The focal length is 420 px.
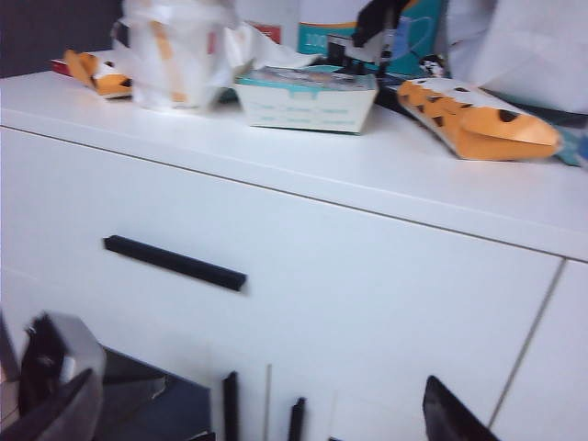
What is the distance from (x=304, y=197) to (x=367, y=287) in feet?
0.279

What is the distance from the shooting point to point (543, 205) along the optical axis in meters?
0.280

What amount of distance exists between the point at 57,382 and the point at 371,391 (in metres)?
0.250

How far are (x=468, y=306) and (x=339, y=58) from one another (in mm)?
430

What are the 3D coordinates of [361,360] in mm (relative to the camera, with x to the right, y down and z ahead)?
(53, 121, 359)

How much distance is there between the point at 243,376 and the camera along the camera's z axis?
429mm

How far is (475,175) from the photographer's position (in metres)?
0.319

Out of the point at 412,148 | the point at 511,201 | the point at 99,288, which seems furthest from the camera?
the point at 99,288

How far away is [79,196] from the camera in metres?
0.402

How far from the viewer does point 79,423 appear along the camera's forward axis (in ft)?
0.260

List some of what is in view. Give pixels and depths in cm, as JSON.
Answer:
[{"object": "orange packet", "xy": [478, 120], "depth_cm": 32.3}, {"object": "wrapped cup", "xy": [175, 55], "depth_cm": 38.7}]

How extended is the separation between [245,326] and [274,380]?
0.067 meters

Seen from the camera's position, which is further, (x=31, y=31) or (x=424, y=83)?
(x=31, y=31)

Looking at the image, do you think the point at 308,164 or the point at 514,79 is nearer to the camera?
the point at 308,164

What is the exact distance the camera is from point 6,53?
881 millimetres

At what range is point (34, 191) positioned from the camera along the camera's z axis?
424mm

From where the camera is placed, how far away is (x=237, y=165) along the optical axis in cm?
32.3

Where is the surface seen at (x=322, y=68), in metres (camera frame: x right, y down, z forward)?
(0.030, -0.192, 0.535)
